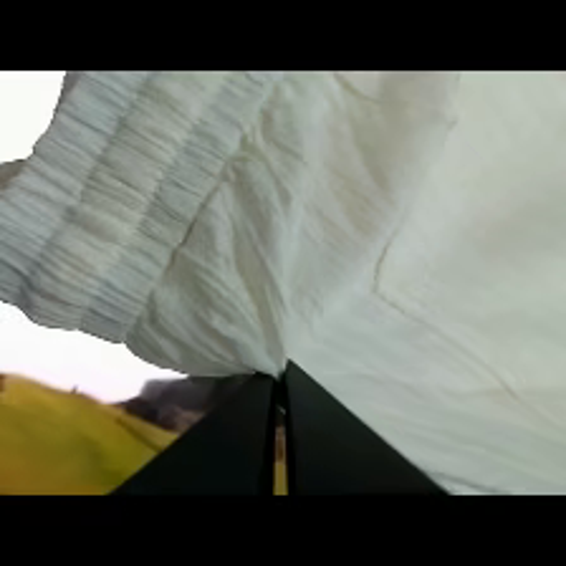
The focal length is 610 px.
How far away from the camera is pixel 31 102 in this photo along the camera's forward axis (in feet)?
0.805

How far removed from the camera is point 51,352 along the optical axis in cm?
25.7

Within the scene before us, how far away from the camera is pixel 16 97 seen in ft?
0.800

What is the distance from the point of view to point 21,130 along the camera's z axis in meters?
0.246
